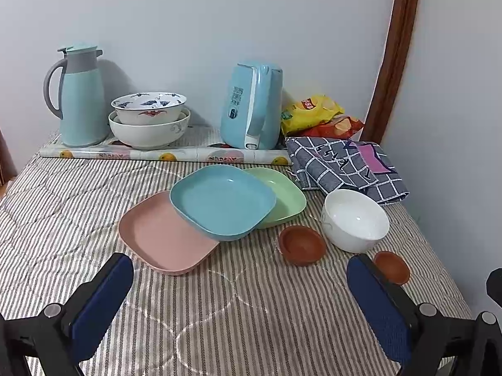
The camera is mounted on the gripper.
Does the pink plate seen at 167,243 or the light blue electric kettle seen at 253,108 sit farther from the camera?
light blue electric kettle
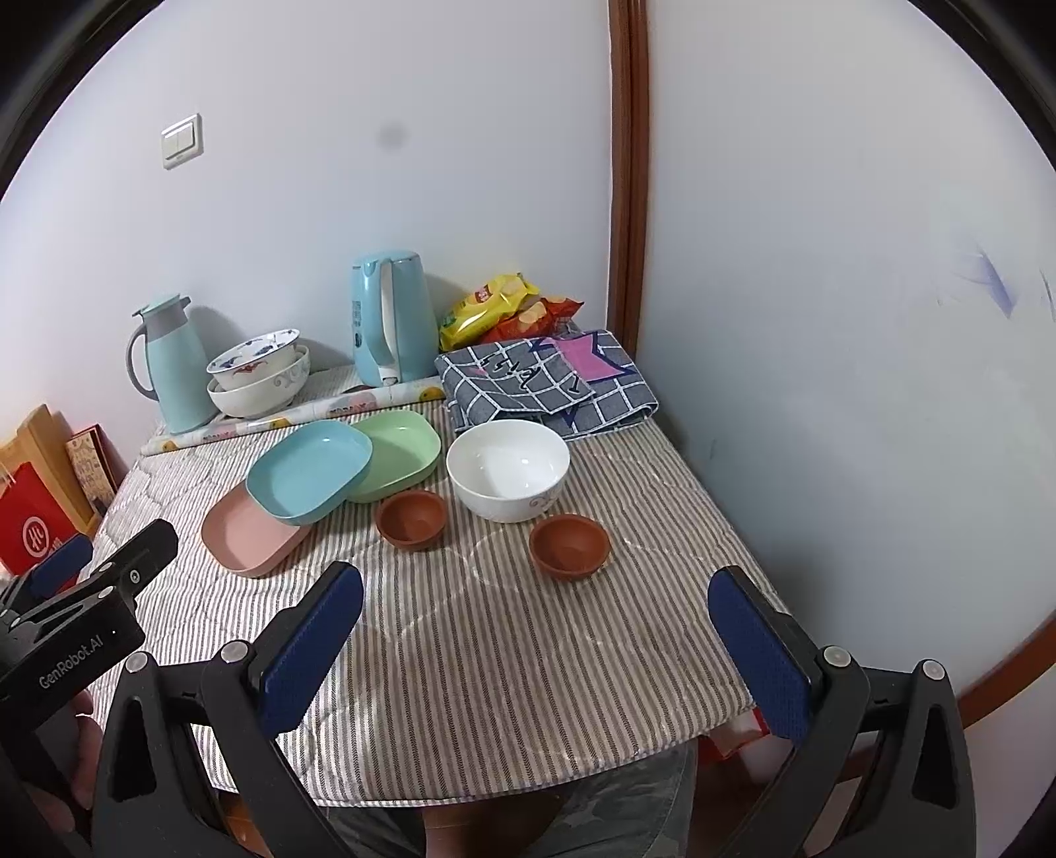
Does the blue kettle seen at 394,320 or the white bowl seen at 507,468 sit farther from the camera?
blue kettle
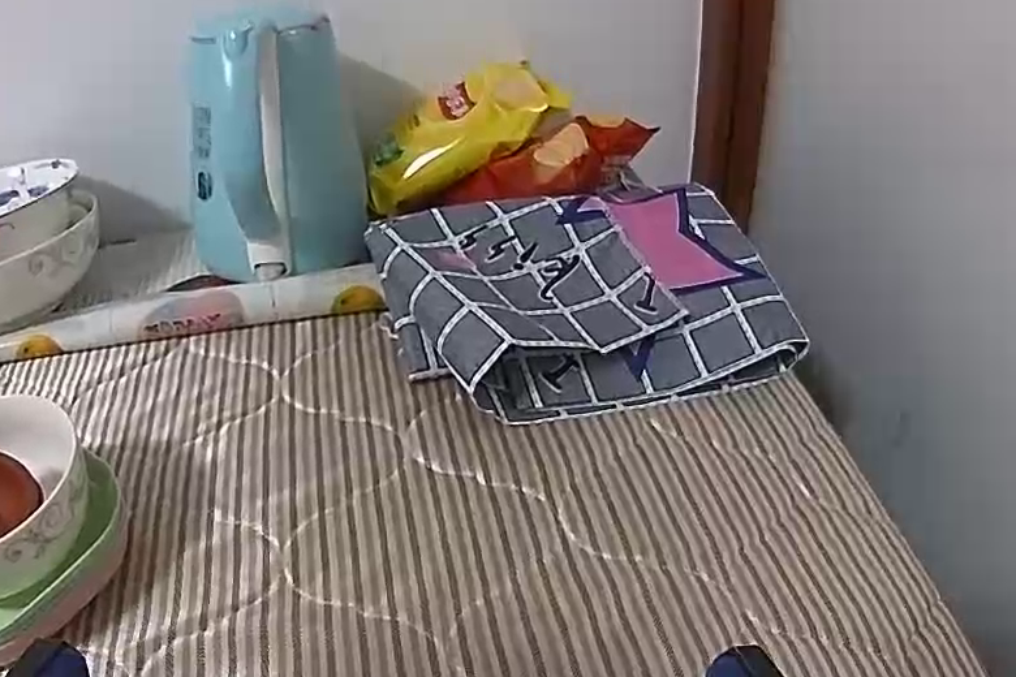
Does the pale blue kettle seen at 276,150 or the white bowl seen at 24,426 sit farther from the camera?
pale blue kettle
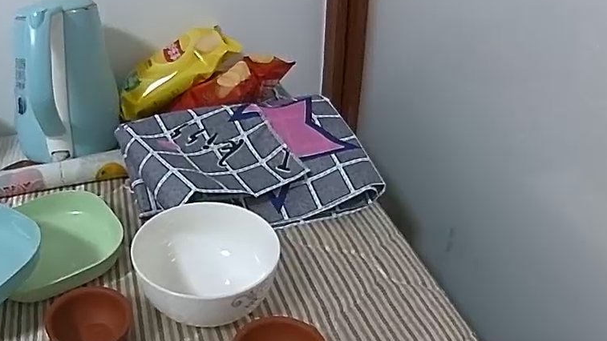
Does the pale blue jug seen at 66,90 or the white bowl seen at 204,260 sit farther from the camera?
pale blue jug
